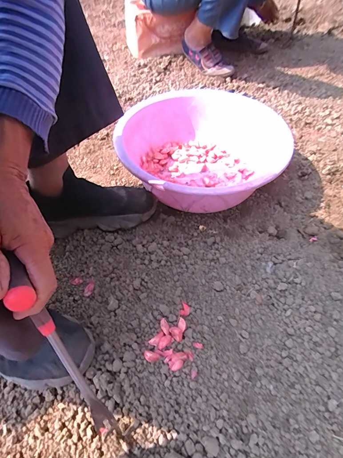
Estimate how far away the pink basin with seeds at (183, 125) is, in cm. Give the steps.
Endpoints: (113, 145), (295, 145)
True size: about 41.5 cm
Size in pixels = 295 - 113 = 182 px
Focal length: about 280 px
Distance = focal length * true size / size in pixels = 280 * 41.5 / 182 = 63.8 cm
